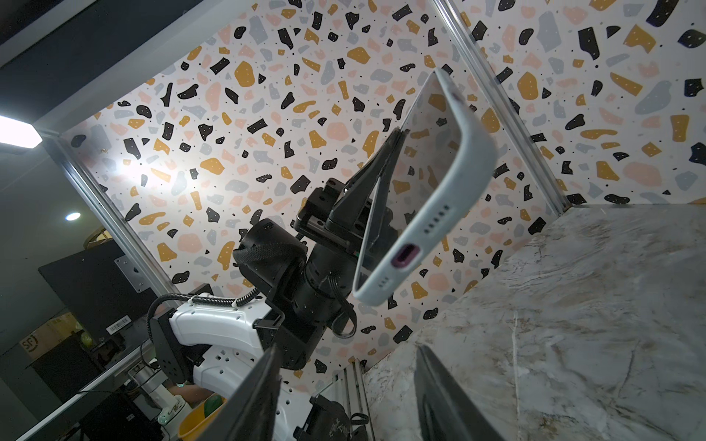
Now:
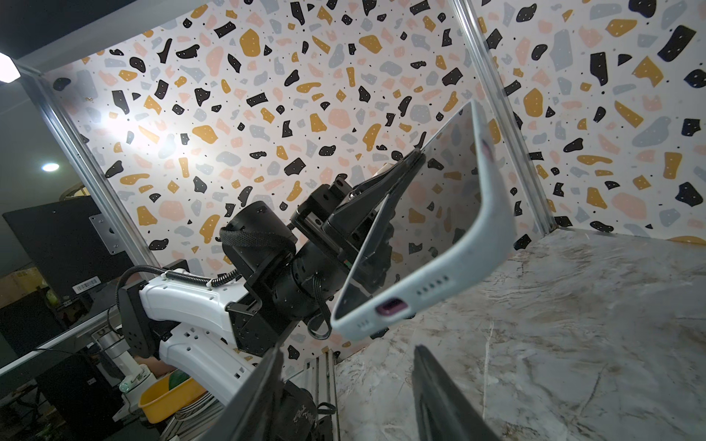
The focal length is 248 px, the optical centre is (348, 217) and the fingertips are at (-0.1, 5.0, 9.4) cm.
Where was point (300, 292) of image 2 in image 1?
[318, 295]
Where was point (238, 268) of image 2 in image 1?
[257, 286]
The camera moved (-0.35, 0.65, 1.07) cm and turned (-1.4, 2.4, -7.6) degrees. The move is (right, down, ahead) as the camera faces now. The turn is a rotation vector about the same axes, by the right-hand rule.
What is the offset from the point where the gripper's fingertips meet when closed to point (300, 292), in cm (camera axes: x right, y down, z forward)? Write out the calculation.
Match in image 1: (318, 295)
Lens distortion: small
Without the rotation = (318, 295) rotated by (1.4, -2.4, 7.6) degrees = (298, 284)
Disparity in y = 284 − 292 = -8 px, too small to triangulate
Depth ≈ 24.4 cm
Right of the camera ≈ -4.7 cm
Down from the camera ≈ 6.9 cm
From the fingertips = (right, down, depth) − fingertips = (-4.7, 6.9, 24.4) − (-0.1, 5.0, 9.4) = (-4.6, 1.9, 15.0) cm
Is that point where the fingertips would close? no
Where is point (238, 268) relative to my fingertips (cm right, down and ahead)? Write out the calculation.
Match in image 1: (257, 286)
Lens distortion: small
Without the rotation = (257, 286) rotated by (1.4, -2.4, 7.6) degrees = (238, 267)
Disparity in y = 267 − 268 = -1 px, too small to triangulate
Depth ≈ 27.8 cm
Right of the camera ≈ -12.3 cm
Down from the camera ≈ 5.3 cm
From the fingertips = (right, down, depth) − fingertips = (-12.3, 5.3, 27.8) − (-0.1, 5.0, 9.4) = (-12.2, 0.3, 18.4) cm
Is that point where the fingertips would close? no
